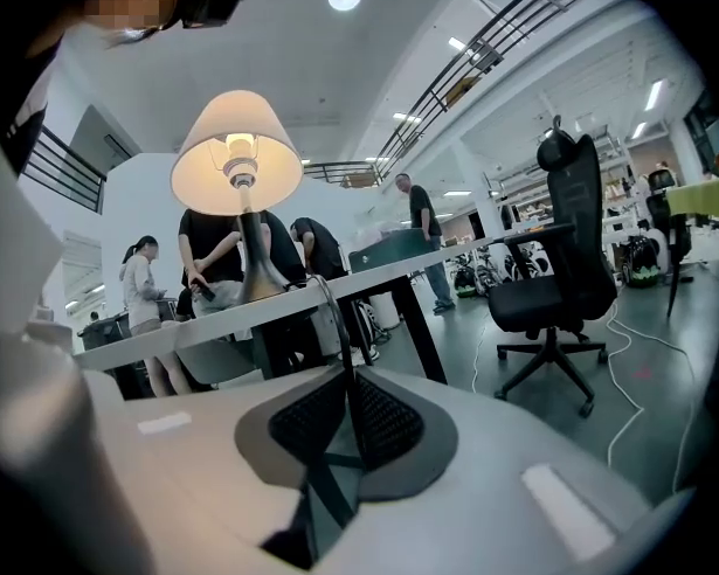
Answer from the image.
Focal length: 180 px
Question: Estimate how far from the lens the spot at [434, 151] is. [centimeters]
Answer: It's roughly 251.1 cm from the lens.

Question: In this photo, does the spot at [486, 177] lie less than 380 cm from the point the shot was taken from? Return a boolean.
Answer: True

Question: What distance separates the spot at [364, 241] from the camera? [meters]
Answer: Approximately 0.570 m.

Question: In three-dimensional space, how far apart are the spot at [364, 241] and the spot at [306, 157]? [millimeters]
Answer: 7502 mm

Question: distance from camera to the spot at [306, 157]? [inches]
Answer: The camera is 228.3 in from the spot at [306, 157].

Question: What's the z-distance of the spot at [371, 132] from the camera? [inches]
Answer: That's 189.2 in.

